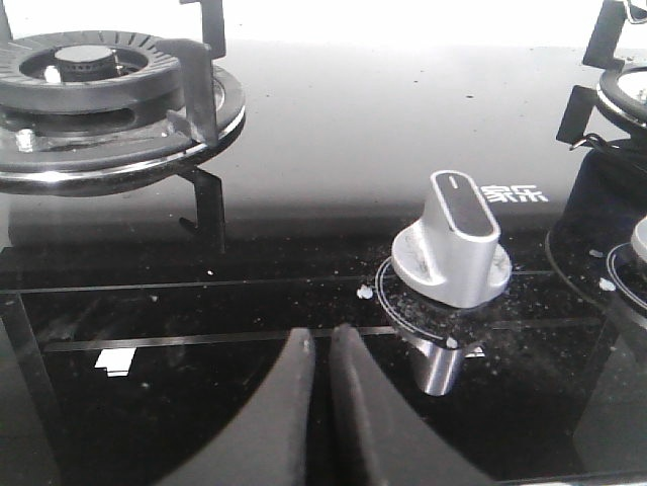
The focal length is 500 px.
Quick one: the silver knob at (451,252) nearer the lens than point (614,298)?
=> Yes
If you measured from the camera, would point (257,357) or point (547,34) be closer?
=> point (257,357)
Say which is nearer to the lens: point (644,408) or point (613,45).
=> point (644,408)
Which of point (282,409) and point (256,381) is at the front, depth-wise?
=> point (282,409)
